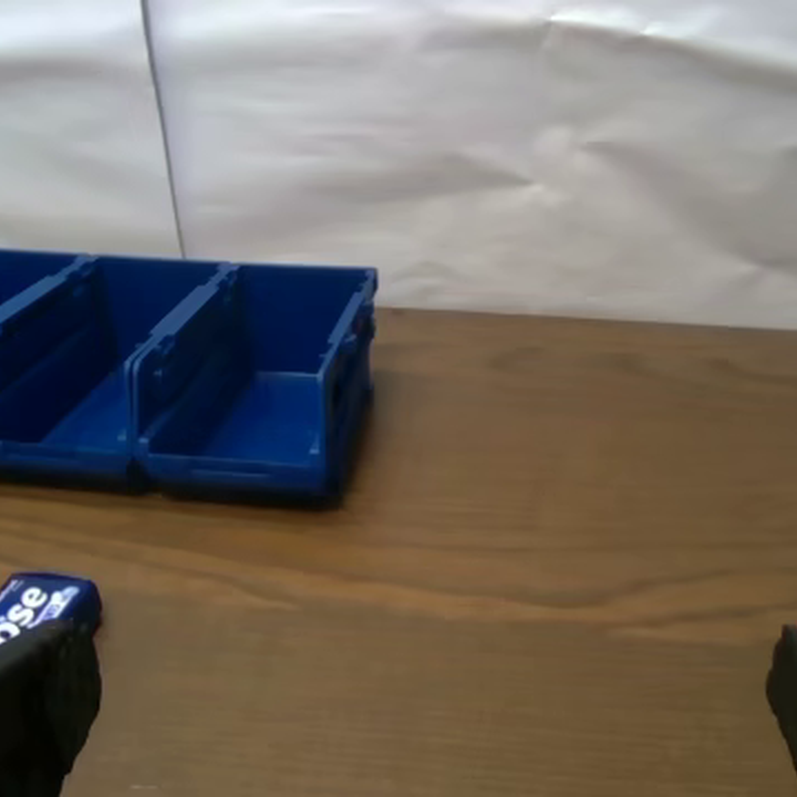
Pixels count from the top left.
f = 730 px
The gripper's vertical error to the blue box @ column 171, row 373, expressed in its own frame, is 9.1 centimetres down.
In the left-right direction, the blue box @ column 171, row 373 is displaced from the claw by 14.7 centimetres left.
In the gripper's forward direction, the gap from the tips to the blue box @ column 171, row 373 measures 26.7 centimetres.
